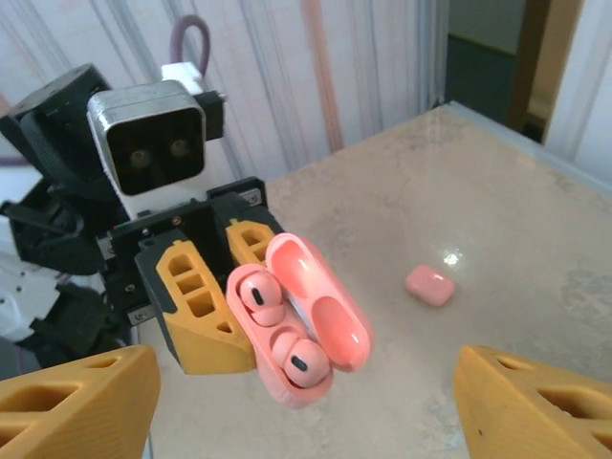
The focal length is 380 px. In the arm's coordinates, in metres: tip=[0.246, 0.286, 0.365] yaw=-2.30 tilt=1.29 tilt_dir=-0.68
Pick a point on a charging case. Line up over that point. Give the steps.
Charging case: at (298, 330)
Going straight down, the gripper lands: below the image
Offset right in the image: about -0.011 m
Offset up in the image: about 0.036 m
Image right, in the arm's axes = (cos(yaw), sin(yaw)) = (cos(-2.30), sin(-2.30)) = (-0.666, -0.746)
Image up, in the arm's axes = (-sin(yaw), cos(yaw)) = (0.746, -0.666)
Move = offset right * image right + offset up * image up = -0.011 * (-0.666, -0.746) + 0.036 * (0.746, -0.666) = (0.034, -0.016) m
Goal = tip + move = (0.246, 0.286) + (0.034, -0.016) = (0.280, 0.270) m
Length of the move = sqrt(0.034^2 + (-0.016)^2) = 0.038 m
Lined up before moving (within 0.02 m)? 0.038 >= 0.02, so no
